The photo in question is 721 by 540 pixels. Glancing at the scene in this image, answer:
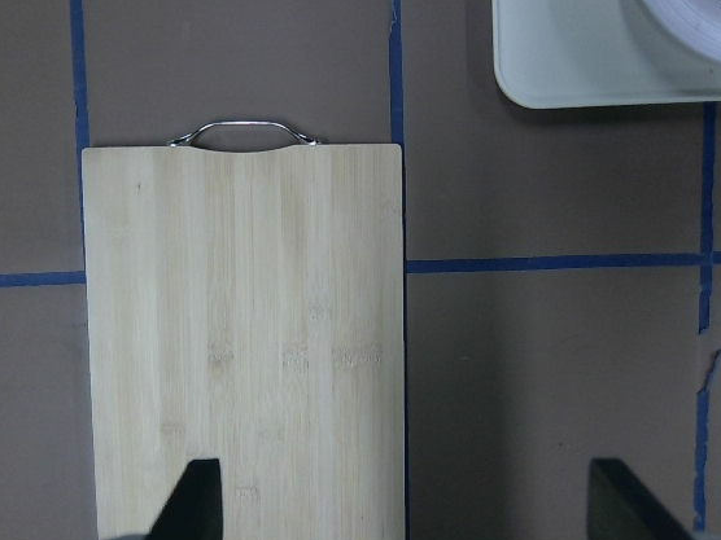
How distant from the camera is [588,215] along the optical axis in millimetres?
466

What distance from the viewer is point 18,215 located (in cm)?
46.7

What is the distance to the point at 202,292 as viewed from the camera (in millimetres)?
464

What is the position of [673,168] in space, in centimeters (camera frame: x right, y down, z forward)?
(24.1, -7.8, 46.2)

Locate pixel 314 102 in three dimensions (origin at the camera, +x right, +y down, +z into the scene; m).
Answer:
(-0.036, -0.129, 0.461)

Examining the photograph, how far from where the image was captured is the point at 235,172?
0.46m

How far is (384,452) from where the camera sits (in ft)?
1.57

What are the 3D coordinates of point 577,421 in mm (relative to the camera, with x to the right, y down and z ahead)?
(173, 121, 482)

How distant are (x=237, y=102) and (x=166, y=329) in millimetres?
184

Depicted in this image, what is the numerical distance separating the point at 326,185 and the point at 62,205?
207 millimetres

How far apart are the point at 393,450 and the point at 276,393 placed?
4.04 inches

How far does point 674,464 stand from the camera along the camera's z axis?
0.48 m

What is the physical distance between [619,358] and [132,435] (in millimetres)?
388

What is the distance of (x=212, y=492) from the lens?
0.14m

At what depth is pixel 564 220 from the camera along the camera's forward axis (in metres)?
0.47

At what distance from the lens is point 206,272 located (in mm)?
463

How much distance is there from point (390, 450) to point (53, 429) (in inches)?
10.66

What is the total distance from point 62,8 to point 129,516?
0.40m
